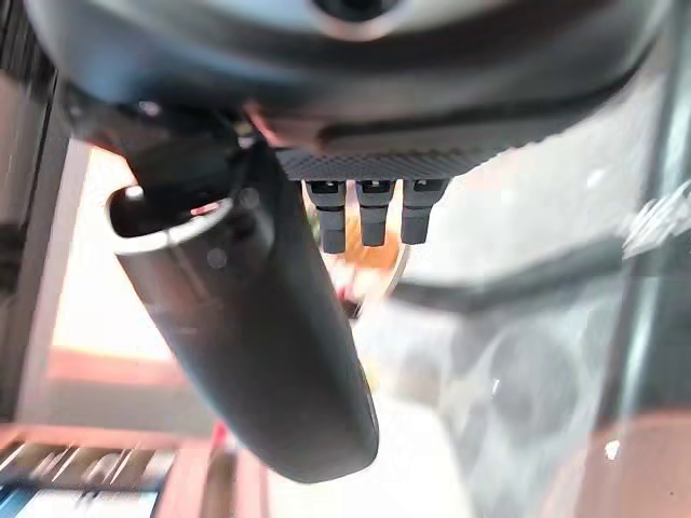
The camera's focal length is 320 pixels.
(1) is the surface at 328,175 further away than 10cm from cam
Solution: no
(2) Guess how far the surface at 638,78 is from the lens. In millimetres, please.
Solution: 219mm
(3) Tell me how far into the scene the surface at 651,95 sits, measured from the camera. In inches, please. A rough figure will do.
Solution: 8in
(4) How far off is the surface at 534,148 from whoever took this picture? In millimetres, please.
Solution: 299mm
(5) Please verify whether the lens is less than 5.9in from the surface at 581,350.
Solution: no
